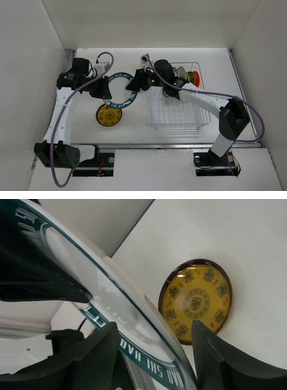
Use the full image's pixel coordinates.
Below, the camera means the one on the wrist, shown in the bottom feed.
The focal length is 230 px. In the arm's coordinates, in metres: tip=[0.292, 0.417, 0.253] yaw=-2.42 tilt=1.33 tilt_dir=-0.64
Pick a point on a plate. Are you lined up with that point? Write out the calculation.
Plate: at (104, 294)
Going straight down, the gripper lands at: (266, 356)
Gap right in the picture: about -0.066 m
Gap up in the picture: about 0.040 m
Picture right, in the arm's axes = (cos(yaw), sin(yaw)) = (cos(-2.42), sin(-2.42)) = (-0.751, -0.661)
Picture up, in the arm's axes = (-sin(yaw), cos(yaw)) = (0.661, -0.751)
Move = gap right * picture right + gap up * picture up = -0.066 * (-0.751, -0.661) + 0.040 * (0.661, -0.751) = (0.076, 0.014) m
Goal = tip + move = (0.292, 0.417) + (0.076, 0.014) = (0.368, 0.431) m
Distance to move = sqrt(0.076^2 + 0.014^2) = 0.077 m
Lined up (within 0.02 m)? 0.077 >= 0.02, so no
